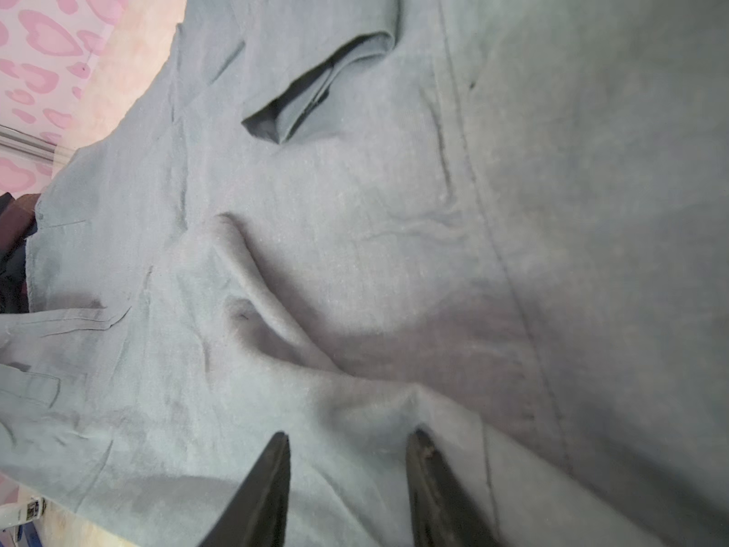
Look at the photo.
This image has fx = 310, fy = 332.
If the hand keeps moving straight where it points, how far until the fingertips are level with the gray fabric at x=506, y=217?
1.0 in from the fingertips.

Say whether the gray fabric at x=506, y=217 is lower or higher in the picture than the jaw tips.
The gray fabric at x=506, y=217 is higher in the picture.

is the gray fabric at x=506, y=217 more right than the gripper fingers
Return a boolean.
true

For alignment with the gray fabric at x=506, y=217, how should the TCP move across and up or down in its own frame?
It's 1.9 in right and 2.4 in up.

